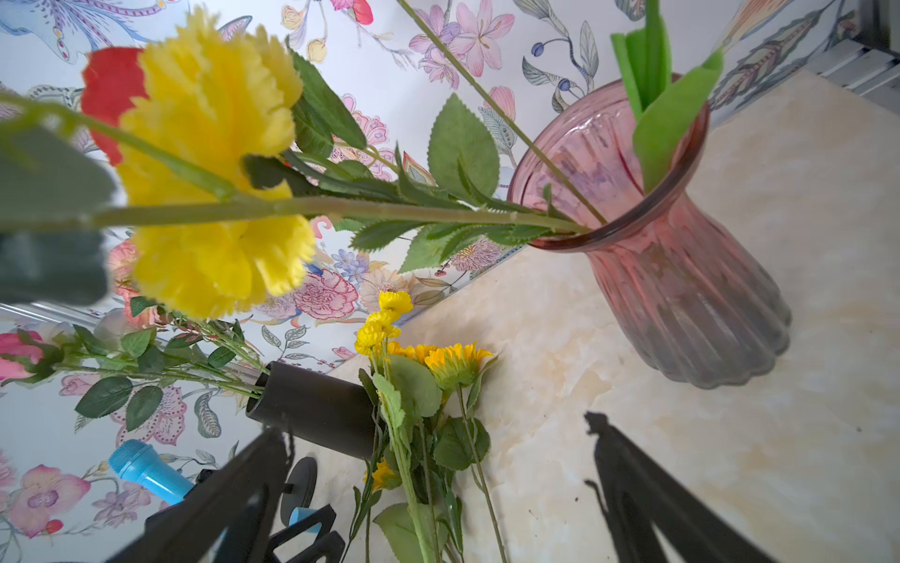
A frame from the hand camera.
Prompt: Say whether the yellow pompom flower seen at 395,301 is left of the gripper.
Response: Yes.

Prompt: How far should you strafe to line up with the ruffled yellow flower seen at 454,362 (m)?
Response: 0.017 meters to the right.

Prompt: In which direction and by how much should the end effector translate sideways to align with the dark vase seen at 320,407 (m)?
Response: 0.170 meters to the left.

Prompt: How far is it, along the gripper's heading, from the fingertips to the pink vase seen at 698,306 (m)?
Response: 0.099 meters.

Prompt: If the hand keeps moving straight where it points, how far until the fingertips are level with the yellow pompom flower seen at 395,301 (m)?
Response: 0.350 meters.

